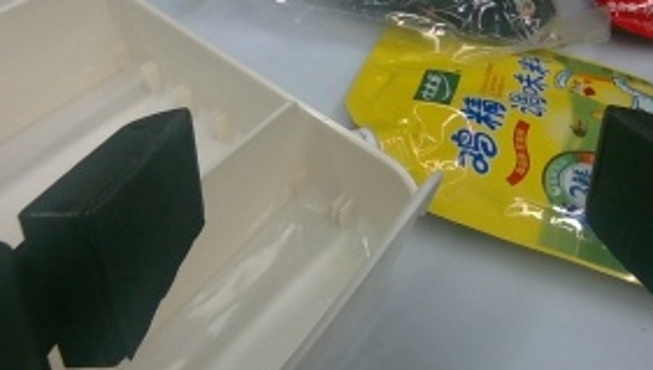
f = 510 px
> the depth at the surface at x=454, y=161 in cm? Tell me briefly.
Close to 23.3 cm.
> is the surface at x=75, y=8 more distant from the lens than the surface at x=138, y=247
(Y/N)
Y
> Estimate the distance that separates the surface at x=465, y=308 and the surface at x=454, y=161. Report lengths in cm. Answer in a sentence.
My estimate is 6.6 cm.
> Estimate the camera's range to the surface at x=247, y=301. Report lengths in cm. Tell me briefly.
About 20.9 cm.
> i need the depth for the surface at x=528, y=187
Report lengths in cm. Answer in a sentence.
It's about 22.3 cm away.
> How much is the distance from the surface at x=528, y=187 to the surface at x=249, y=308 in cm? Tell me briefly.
13.2 cm or so.
